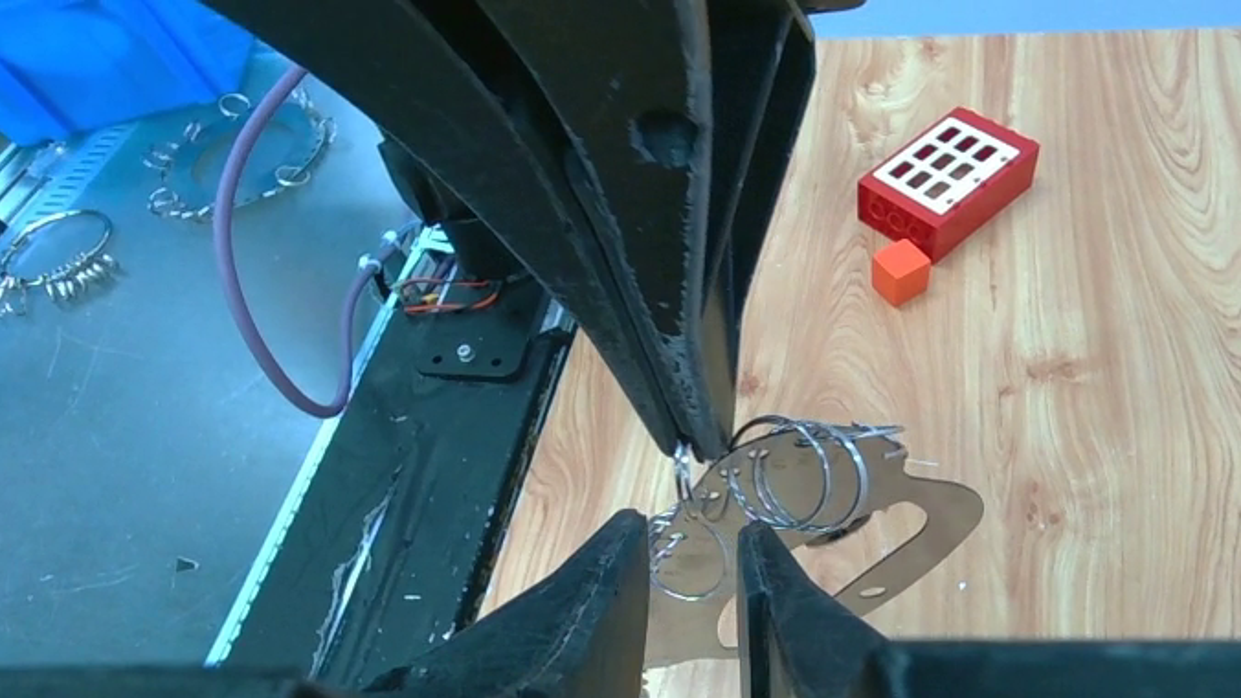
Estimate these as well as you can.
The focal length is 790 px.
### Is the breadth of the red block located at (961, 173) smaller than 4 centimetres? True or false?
False

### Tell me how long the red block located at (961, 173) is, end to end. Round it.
10 centimetres

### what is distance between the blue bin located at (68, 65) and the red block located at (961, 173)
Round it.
74 centimetres

